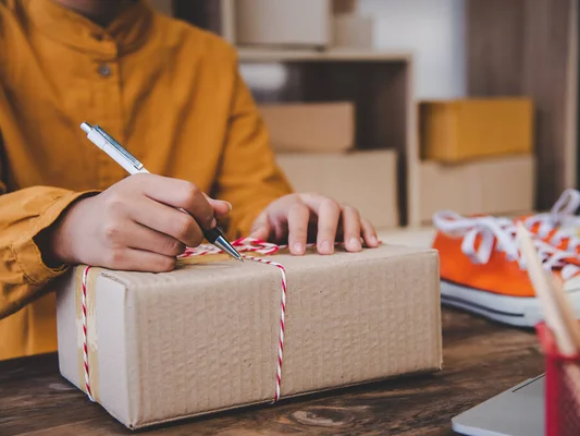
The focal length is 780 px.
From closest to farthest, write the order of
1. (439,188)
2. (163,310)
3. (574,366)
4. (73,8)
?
(574,366) → (163,310) → (73,8) → (439,188)

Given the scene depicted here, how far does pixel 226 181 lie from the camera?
50.3 inches

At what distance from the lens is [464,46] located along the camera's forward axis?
3.13m

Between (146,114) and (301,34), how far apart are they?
1.25 metres

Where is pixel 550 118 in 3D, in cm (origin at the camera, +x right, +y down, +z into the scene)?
(98, -38, 292)

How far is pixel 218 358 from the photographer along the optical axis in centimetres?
59

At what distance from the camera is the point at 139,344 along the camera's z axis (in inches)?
22.0

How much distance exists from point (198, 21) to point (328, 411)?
1.92 meters

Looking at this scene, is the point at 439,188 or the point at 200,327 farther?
the point at 439,188

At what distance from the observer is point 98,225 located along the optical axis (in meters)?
0.65

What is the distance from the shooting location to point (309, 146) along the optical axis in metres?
2.37

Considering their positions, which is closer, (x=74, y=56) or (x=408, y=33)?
(x=74, y=56)

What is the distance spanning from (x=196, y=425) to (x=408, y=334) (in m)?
0.21

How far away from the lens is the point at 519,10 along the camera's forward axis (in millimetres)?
2992

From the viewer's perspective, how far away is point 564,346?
40cm

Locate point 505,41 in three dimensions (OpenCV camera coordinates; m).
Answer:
(0.84, -0.69, 3.04)

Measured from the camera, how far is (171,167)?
122 centimetres

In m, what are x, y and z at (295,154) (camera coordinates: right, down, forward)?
(0.02, -0.19, 2.35)

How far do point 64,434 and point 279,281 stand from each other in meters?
0.19

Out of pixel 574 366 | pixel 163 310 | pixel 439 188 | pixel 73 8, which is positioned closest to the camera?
pixel 574 366

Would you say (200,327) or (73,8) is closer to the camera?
(200,327)

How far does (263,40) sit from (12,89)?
1316mm

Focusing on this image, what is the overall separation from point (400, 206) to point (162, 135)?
1.58m
